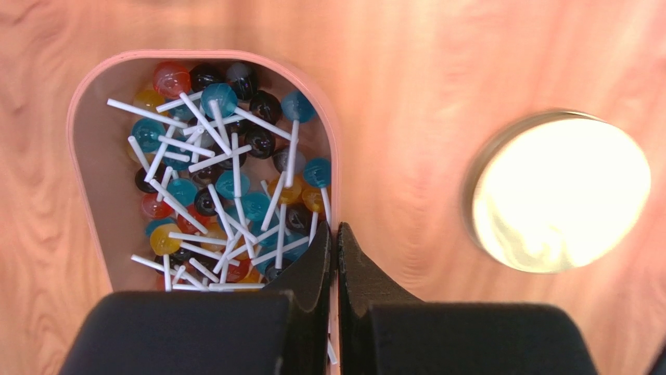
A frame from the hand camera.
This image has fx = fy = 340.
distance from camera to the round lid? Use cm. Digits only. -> 16.3
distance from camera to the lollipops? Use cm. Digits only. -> 15.2
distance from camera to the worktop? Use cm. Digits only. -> 15.5
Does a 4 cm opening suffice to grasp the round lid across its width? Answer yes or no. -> No.
